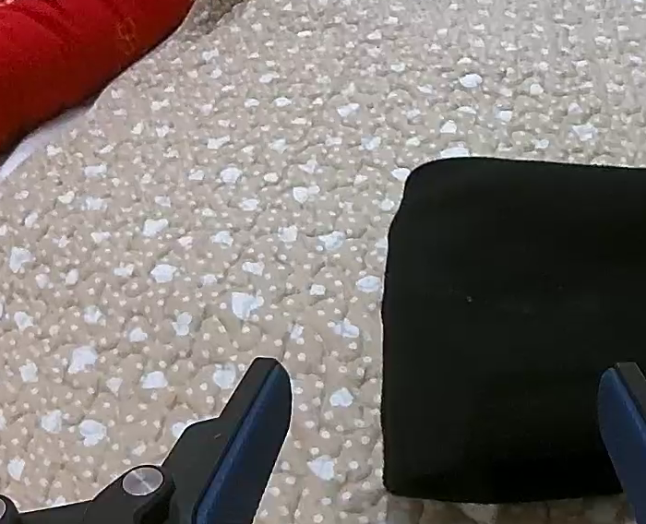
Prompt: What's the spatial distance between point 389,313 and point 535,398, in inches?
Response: approximately 2.5 inches

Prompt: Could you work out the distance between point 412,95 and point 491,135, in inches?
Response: approximately 3.0 inches

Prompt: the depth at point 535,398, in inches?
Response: approximately 6.5 inches

